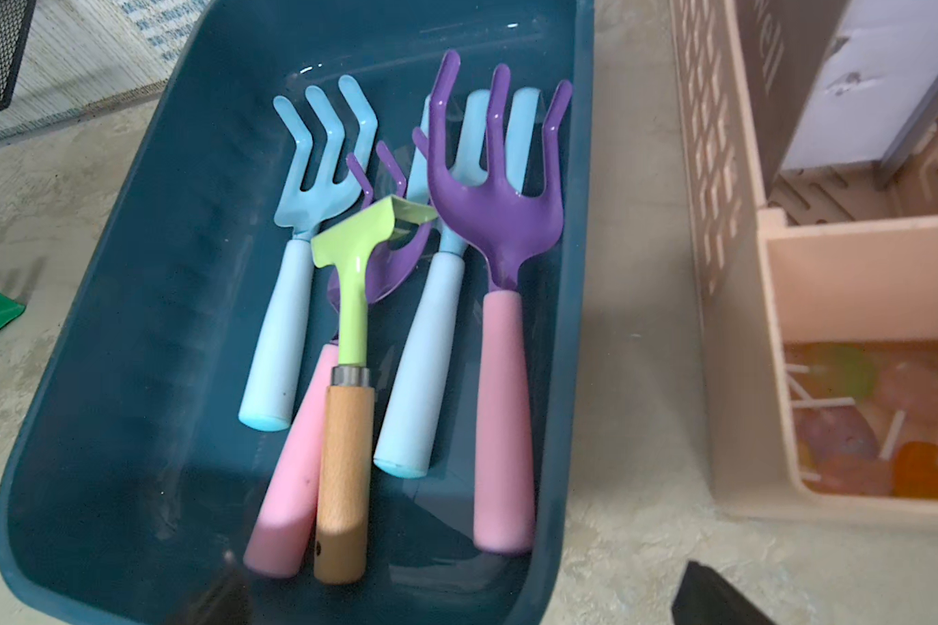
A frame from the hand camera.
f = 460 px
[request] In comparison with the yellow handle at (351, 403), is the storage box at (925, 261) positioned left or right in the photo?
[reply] Right.
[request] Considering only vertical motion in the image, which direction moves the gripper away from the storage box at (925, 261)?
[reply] Down.
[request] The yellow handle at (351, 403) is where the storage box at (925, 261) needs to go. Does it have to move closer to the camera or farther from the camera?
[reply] Farther.
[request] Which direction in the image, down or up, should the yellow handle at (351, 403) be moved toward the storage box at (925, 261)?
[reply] Up.
